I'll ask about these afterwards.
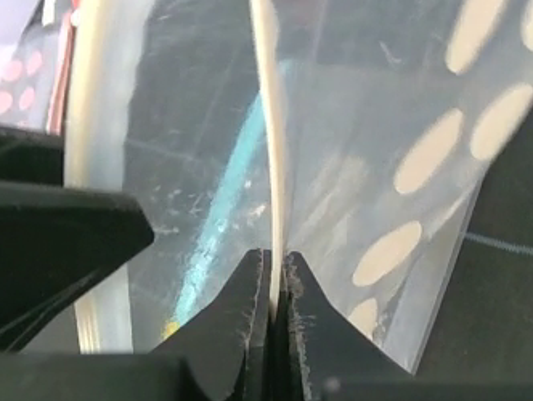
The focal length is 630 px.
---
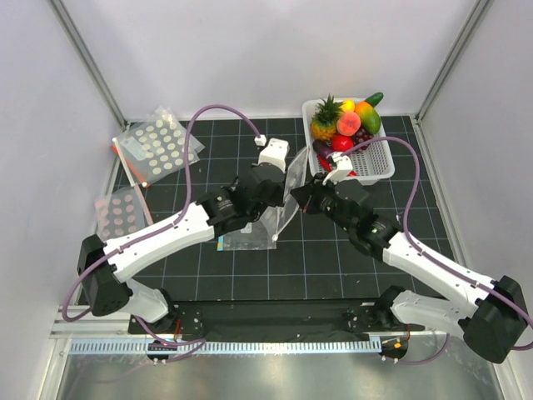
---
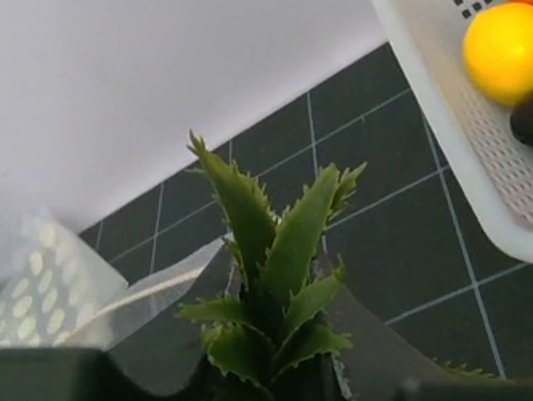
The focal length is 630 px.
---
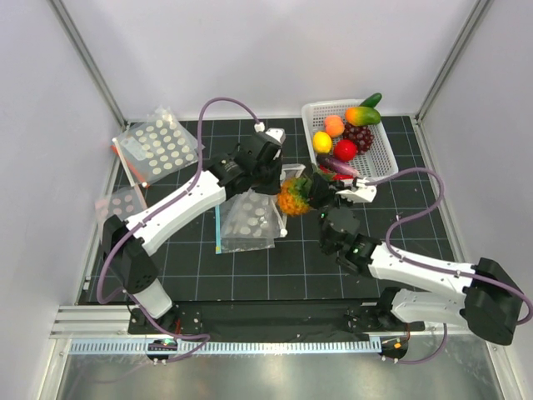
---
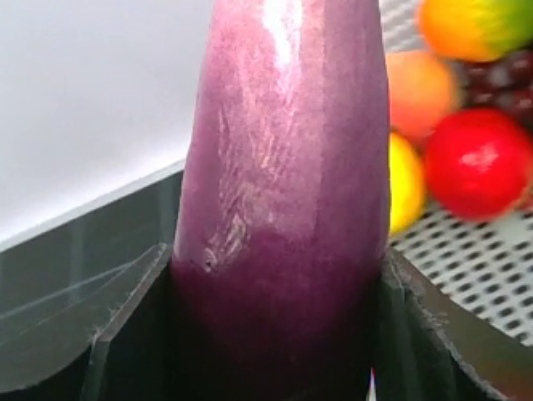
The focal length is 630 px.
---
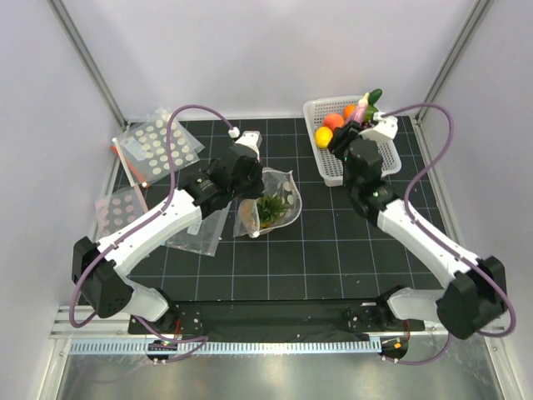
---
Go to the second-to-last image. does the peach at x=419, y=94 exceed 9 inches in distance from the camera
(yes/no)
yes

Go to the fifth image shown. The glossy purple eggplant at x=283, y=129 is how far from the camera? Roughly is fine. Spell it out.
four inches

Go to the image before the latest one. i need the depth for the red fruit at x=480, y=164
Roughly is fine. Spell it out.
sixteen inches

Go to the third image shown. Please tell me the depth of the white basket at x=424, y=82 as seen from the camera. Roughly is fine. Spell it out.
fifteen inches

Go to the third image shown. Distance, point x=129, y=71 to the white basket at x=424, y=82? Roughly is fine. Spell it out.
fifteen inches

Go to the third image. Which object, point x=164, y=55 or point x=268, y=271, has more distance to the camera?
point x=164, y=55

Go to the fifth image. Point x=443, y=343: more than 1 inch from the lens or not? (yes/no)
yes

